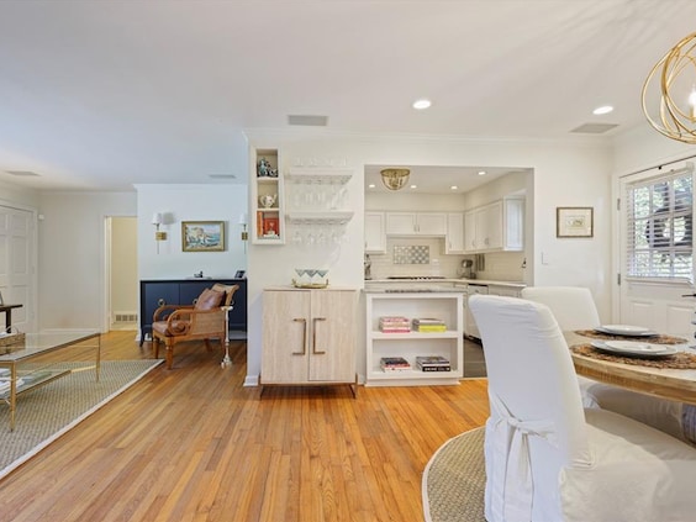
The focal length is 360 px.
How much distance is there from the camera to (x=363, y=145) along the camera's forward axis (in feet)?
11.4

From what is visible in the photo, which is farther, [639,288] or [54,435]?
[639,288]

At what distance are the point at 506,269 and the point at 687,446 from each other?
4149 millimetres

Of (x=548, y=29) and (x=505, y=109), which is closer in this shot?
(x=548, y=29)

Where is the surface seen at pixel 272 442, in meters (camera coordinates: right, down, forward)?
(-0.49, 1.16, 2.27)

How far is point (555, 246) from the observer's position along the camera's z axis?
3.70m

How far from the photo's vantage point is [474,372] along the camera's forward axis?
3868 millimetres

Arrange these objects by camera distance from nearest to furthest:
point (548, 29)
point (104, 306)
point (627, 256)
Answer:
point (548, 29), point (627, 256), point (104, 306)

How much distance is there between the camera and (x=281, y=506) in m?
1.66

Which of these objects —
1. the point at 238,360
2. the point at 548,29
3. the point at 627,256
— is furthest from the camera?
the point at 238,360

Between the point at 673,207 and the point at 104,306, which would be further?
the point at 104,306

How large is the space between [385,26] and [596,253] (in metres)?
3.18

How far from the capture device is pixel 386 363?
11.2 ft

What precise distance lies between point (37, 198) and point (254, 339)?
5218mm

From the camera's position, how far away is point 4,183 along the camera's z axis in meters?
5.05

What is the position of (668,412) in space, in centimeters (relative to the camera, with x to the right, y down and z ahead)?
(150, 71, 176)

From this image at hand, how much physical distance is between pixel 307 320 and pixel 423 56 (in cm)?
210

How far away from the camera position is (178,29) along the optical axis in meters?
1.85

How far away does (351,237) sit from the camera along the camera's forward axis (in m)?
3.45

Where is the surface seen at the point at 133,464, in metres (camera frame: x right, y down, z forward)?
(-1.22, 1.16, 1.98)

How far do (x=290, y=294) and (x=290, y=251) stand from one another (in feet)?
1.72

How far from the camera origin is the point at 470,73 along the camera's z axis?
2397 millimetres

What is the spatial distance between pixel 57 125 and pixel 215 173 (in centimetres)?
195
